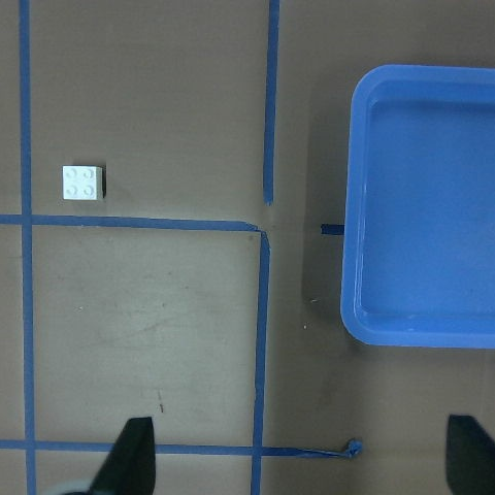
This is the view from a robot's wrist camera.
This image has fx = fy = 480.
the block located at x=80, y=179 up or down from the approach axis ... up
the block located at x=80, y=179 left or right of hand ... left
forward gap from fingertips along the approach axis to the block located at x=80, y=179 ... 31 cm
